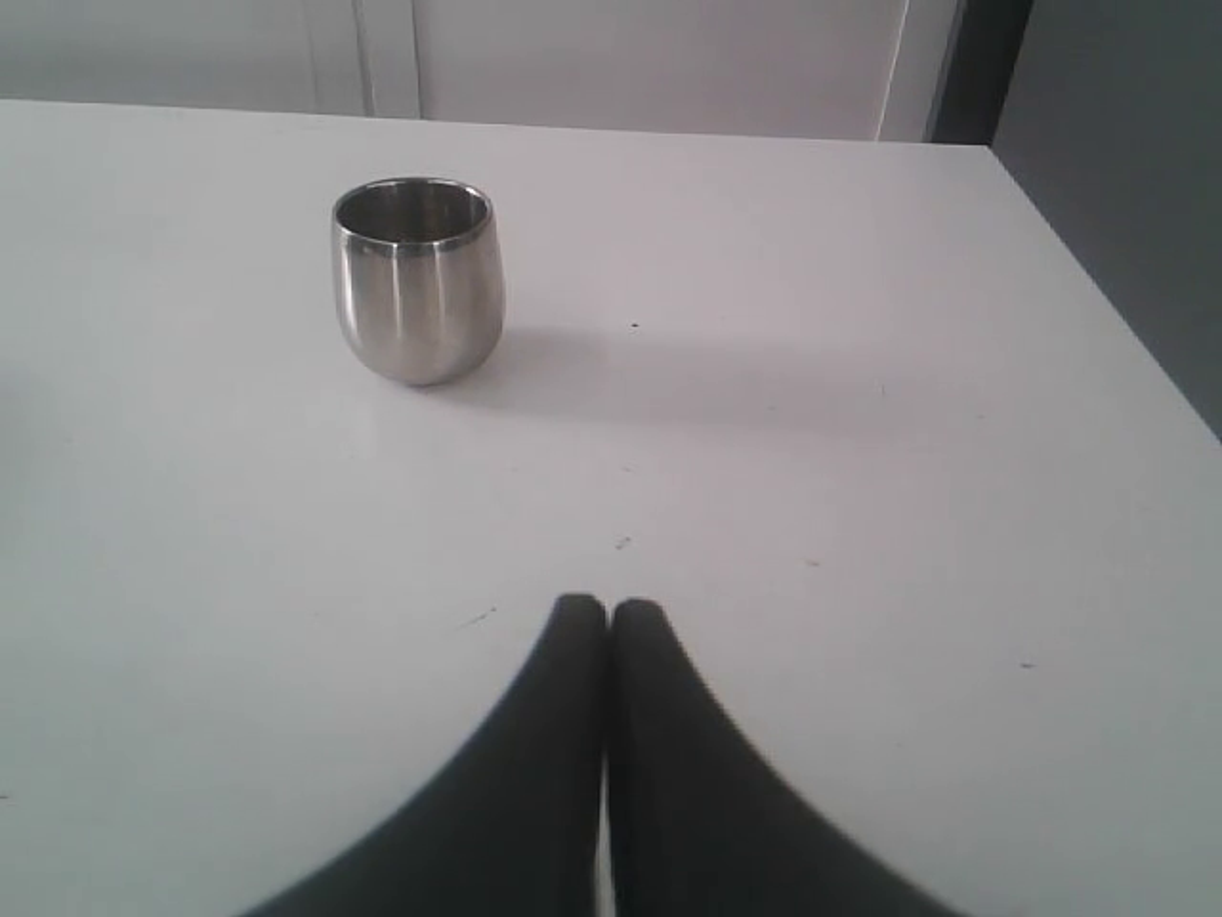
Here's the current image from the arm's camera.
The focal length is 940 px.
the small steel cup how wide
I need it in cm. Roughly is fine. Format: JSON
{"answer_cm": 7}

